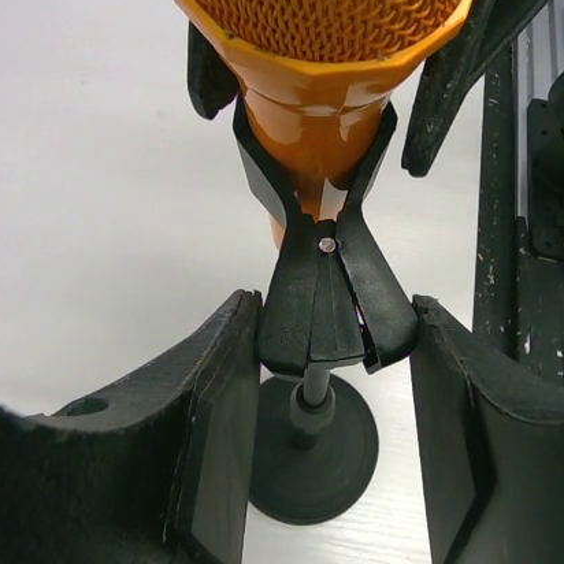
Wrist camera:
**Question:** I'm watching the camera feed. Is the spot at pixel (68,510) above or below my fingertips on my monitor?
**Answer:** Below.

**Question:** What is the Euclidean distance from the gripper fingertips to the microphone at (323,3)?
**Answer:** 0.089m.

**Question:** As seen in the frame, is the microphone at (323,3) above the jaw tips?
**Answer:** Yes.

